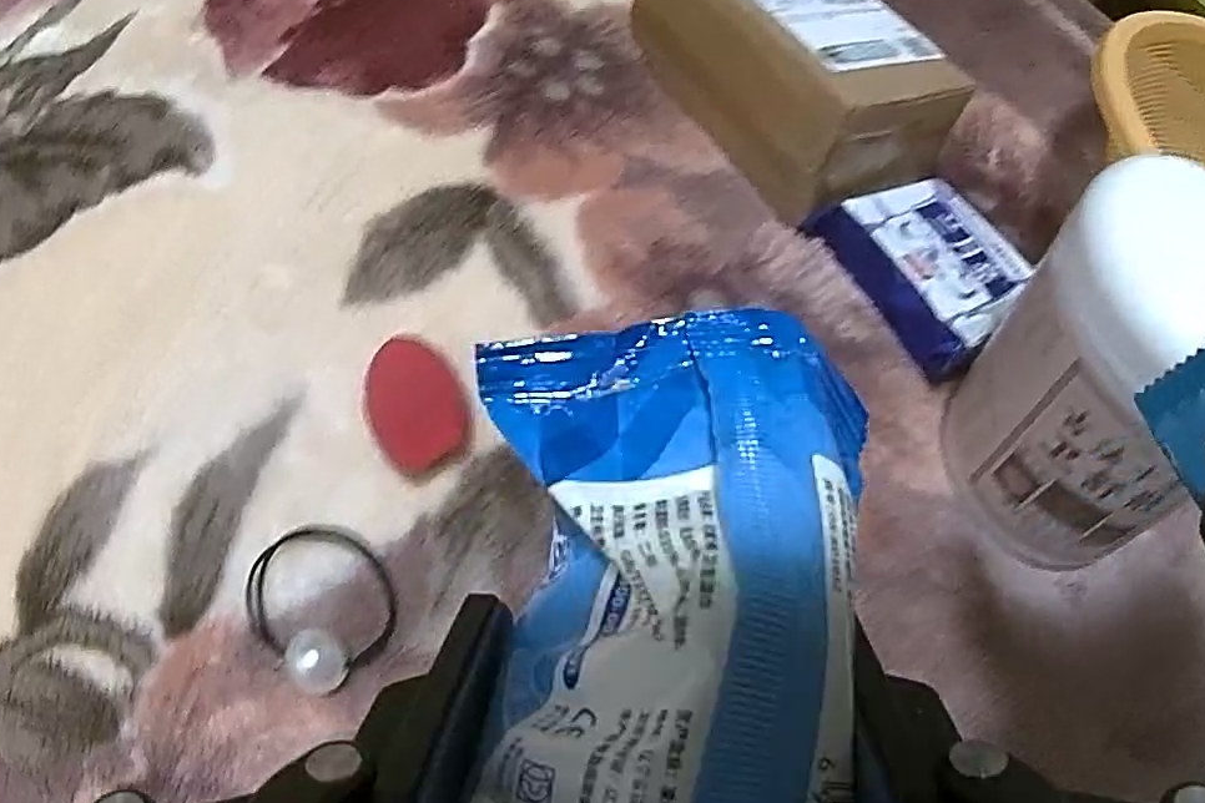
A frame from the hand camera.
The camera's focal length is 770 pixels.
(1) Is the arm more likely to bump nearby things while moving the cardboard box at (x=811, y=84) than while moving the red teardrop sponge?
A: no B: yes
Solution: B: yes
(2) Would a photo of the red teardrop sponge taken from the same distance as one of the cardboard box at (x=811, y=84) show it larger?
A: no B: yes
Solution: A: no
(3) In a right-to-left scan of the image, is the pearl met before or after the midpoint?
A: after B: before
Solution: A: after
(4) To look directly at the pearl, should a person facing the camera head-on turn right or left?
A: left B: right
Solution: B: right
